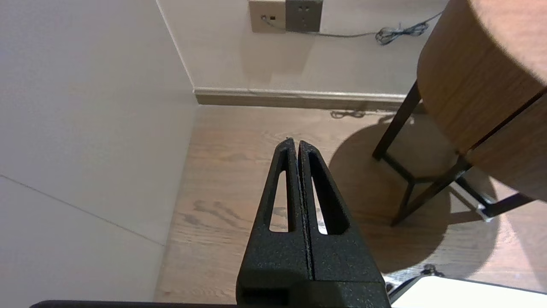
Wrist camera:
Compute the norm of the vector from the point at [370, 208] to the point at [321, 142]. (Unit: inches) 9.7
How far does the camera sit from the point at [195, 42]? (Unit: inches) 29.2
Give the depth of the point at [321, 142] relative to the camera. (Unit: inches) 34.6
Work out how far the point at [195, 42] is from the point at [528, 113]. (Unit: inches) 27.7
So how far away from us is the point at [139, 17] in this picture? (Unit: inches) 22.9
Which one is more distant from the lens: the point at [370, 208] or the point at [443, 31]? point at [370, 208]
Distance of the point at [528, 113] from the lens? (Unit: inches) 12.0
Camera-to-point at [496, 60] range? (Unit: inches) 12.2
